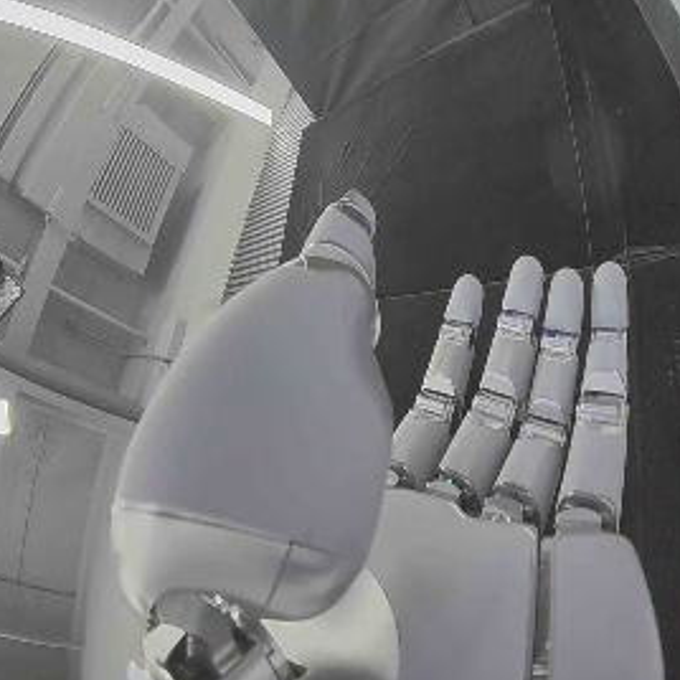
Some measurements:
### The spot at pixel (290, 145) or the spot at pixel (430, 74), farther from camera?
spot at pixel (290, 145)

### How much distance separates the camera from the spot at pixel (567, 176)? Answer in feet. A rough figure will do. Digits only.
2

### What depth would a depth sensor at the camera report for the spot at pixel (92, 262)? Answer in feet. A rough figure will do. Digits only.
5

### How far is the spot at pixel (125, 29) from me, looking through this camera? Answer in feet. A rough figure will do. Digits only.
5

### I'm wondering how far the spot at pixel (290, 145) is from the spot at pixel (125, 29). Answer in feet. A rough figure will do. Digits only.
4

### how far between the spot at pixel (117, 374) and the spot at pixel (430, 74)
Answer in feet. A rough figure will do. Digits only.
7

